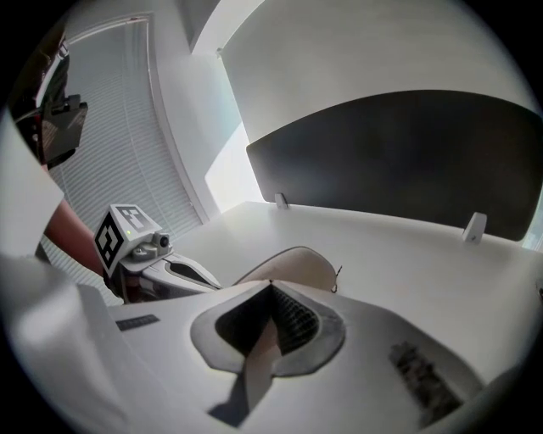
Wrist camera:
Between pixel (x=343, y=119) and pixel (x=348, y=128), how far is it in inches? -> About 0.8 inches
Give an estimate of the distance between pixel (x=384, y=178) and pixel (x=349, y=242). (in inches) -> About 5.6 inches
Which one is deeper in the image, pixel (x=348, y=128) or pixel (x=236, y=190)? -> Pixel (x=236, y=190)
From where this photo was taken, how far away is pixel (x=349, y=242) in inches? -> About 9.0 inches
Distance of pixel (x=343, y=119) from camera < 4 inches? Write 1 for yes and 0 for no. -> 0
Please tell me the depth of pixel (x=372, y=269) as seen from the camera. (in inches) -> About 6.4 inches
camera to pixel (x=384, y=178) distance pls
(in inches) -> About 7.6 inches
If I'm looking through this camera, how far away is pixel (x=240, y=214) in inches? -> About 22.1 inches
